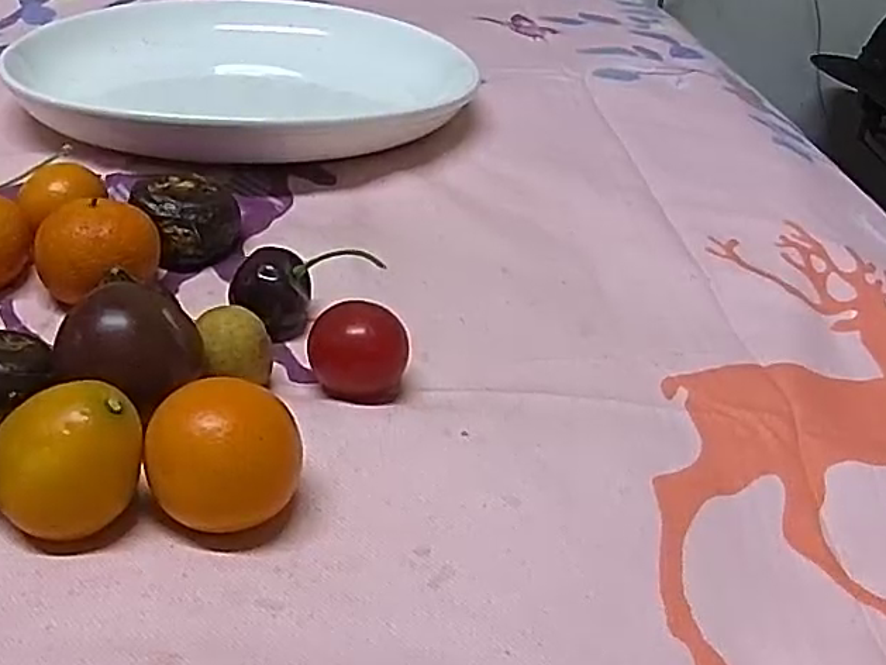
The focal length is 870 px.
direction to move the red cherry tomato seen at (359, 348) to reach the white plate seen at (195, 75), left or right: left
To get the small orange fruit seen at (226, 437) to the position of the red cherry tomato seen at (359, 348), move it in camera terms 3cm to the right, 3cm up and 5cm forward.
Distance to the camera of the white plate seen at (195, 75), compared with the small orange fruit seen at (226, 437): farther.
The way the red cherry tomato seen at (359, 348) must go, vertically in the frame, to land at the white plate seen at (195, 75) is up.
